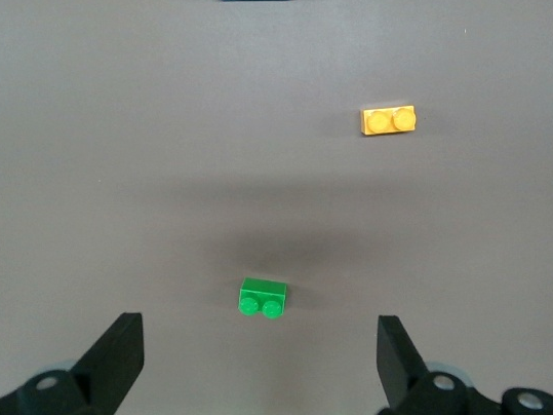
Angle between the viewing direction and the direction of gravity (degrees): 17°
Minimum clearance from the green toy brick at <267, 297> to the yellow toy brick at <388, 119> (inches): 9.6 inches
